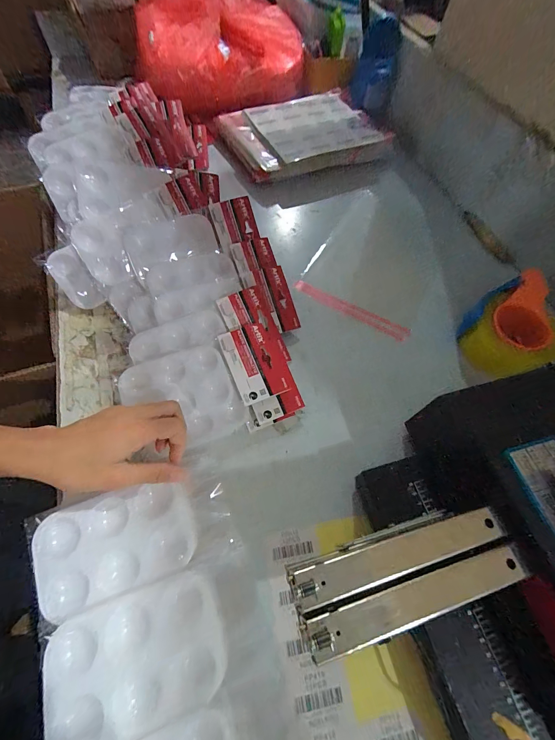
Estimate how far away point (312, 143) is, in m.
0.643
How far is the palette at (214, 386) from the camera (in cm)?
38.4
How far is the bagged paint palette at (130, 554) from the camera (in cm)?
27.8
